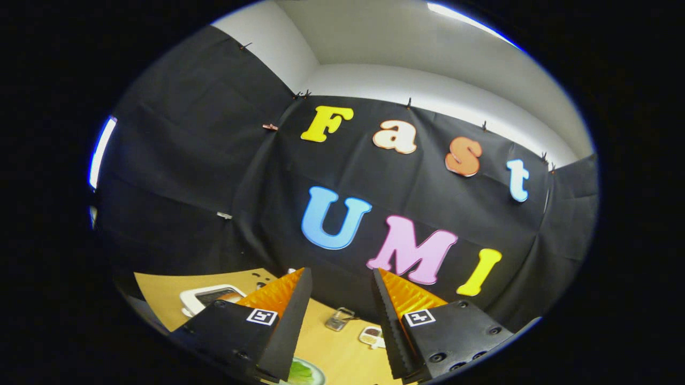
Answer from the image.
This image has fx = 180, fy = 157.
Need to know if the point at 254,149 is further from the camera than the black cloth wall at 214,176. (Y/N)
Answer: Y.
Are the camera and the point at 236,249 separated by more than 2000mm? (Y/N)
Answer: N.
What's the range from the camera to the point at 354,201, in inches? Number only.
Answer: 31.8
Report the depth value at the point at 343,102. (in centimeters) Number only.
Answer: 98.8
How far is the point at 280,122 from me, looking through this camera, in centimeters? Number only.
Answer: 108.4
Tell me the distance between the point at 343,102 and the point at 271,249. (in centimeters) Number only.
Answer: 112.4
